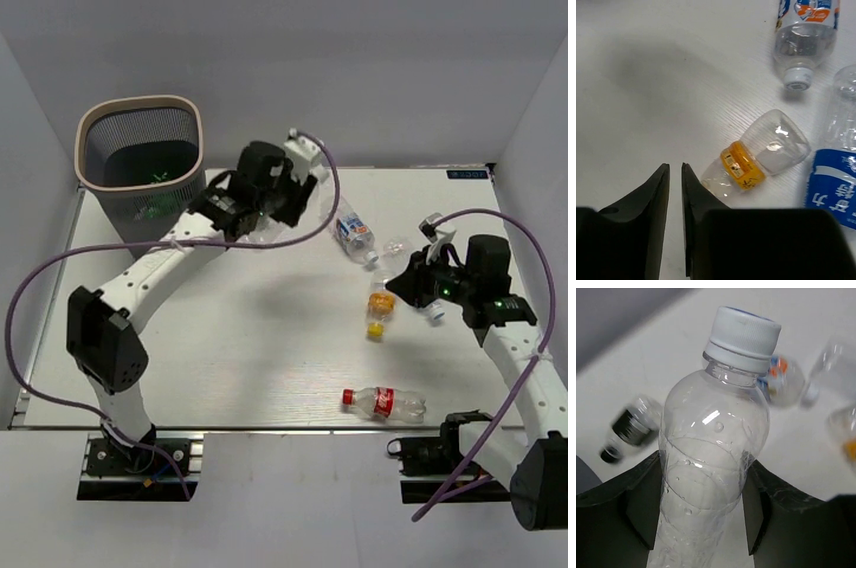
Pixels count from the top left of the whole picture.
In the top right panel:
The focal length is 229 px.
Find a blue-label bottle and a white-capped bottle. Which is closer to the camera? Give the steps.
Blue-label bottle: at (842, 180), depth ≈ 20.9 cm
White-capped bottle: at (805, 35), depth ≈ 24.7 cm
Comparison: 20.9 < 24.7
Answer: blue-label bottle
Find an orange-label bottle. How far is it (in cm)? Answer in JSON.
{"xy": [758, 154], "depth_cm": 27.2}
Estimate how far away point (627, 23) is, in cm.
40.7
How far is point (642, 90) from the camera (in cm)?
36.8
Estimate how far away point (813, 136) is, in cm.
28.1
